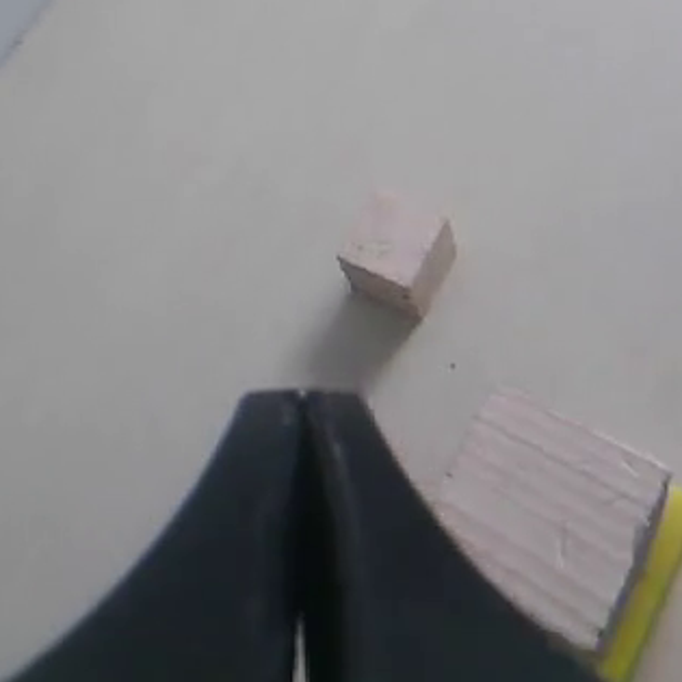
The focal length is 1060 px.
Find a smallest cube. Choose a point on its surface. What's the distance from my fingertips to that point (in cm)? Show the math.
Where the fingertips would meet: at (316, 471), depth ≈ 12.0 cm
Smallest cube: at (399, 252), depth ≈ 48.1 cm
Forward = object depth − fingertip depth = 48.1 − 12.0 = 36.1 cm
Right of the fingertips ≈ 4.3 cm
Down from the fingertips ≈ -0.3 cm
Total distance = √(forward² + right² + down²) = √(36.1² + 4.3² + (-0.3)²) = 36.4 cm
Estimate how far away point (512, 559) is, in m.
0.270
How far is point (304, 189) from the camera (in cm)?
55.6
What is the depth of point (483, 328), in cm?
49.6
